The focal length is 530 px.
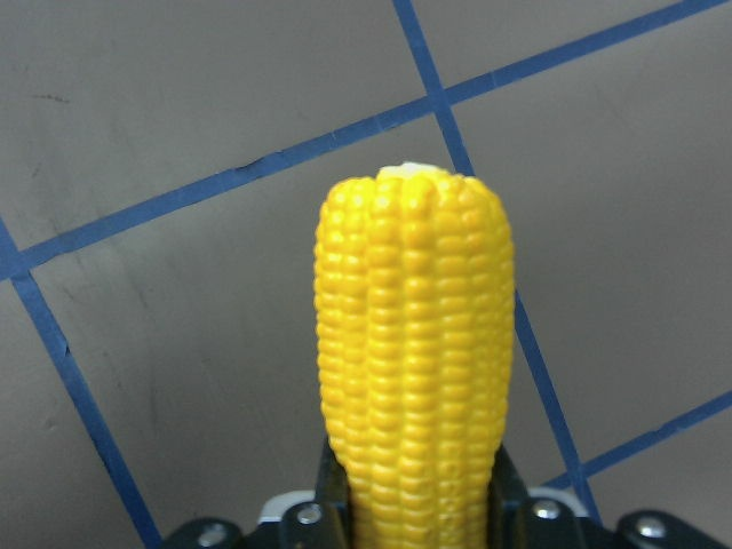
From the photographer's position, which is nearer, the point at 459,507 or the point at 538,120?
the point at 459,507

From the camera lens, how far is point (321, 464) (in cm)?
13.8

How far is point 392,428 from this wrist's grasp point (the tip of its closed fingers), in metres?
0.047

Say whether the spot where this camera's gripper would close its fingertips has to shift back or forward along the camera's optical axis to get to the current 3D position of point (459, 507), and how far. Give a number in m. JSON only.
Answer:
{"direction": "back", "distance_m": 0.036}

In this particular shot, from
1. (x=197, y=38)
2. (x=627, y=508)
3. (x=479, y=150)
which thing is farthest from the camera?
(x=627, y=508)

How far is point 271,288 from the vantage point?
290 mm

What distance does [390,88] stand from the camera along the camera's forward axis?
0.291 meters

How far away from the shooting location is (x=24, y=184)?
0.268m

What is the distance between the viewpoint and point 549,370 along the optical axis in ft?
1.041

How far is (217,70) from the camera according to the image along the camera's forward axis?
0.910 ft

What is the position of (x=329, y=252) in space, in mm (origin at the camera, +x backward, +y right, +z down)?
(-119, -9, -5)

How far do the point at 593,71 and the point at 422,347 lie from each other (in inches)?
10.33

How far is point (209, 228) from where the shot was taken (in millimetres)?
282

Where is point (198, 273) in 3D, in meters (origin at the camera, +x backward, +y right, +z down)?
(-0.283, -0.092, 0.000)

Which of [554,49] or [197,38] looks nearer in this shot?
[197,38]

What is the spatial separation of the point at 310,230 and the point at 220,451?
132 millimetres

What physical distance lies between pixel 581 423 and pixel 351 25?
0.268 meters

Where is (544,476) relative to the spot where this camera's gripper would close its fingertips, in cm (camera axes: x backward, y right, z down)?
(-16.1, 9.4, 6.5)

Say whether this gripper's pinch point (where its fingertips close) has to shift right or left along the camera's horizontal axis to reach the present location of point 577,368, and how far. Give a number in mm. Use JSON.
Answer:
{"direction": "right", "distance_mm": 113}

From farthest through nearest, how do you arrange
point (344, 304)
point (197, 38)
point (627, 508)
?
point (627, 508), point (197, 38), point (344, 304)

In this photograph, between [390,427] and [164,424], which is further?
[164,424]

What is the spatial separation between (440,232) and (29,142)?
0.251 m

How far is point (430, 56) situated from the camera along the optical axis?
293mm

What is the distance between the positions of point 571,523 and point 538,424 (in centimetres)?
22.2

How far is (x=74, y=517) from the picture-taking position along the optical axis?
0.283 metres

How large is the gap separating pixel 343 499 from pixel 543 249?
227 millimetres

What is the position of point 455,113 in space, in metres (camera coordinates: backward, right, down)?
(-0.297, 0.048, -0.090)
